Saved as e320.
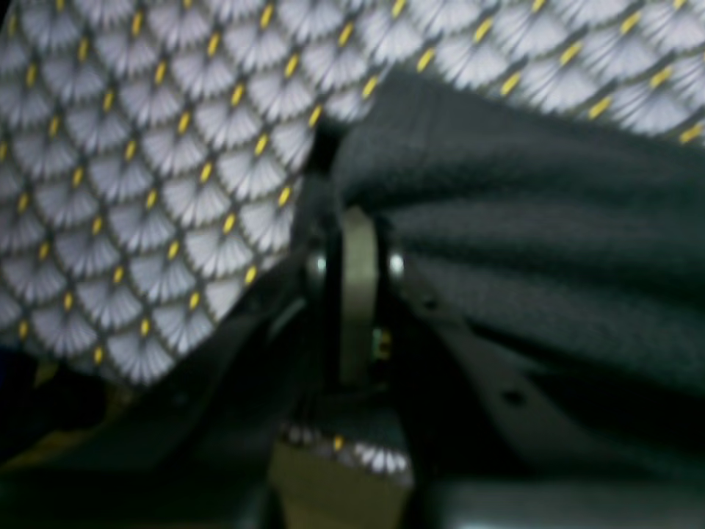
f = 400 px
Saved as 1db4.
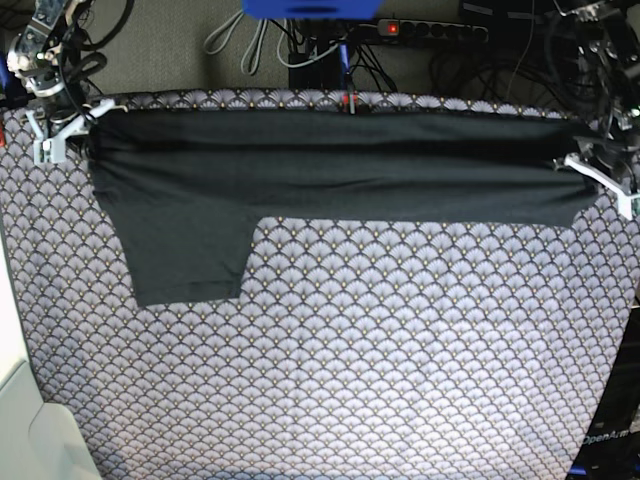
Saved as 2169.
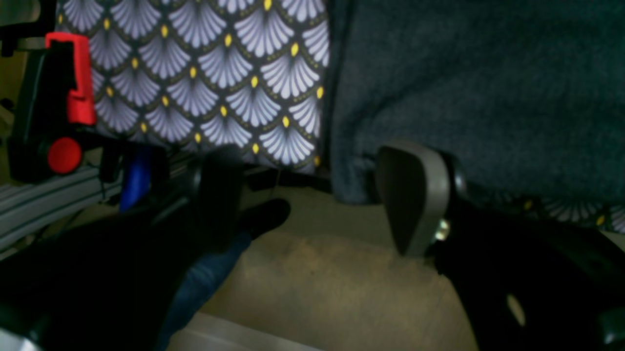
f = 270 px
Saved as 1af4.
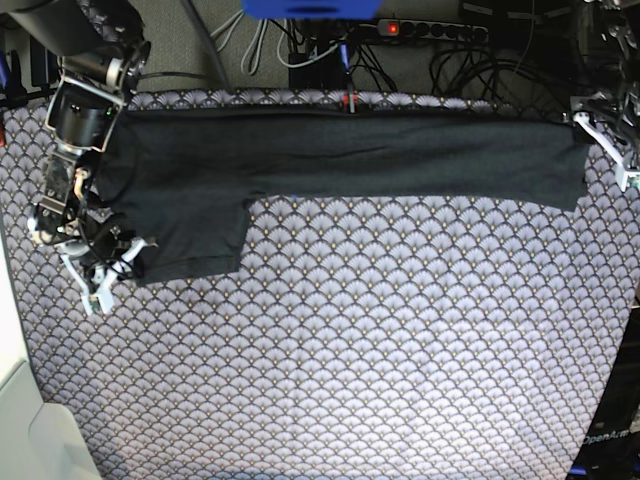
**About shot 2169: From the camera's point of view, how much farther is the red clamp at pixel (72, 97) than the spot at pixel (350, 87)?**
By about 34 millimeters.

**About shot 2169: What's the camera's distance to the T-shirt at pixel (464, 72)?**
Somewhere near 128 millimeters.

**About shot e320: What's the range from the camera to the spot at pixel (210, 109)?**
Roughly 185 millimeters.

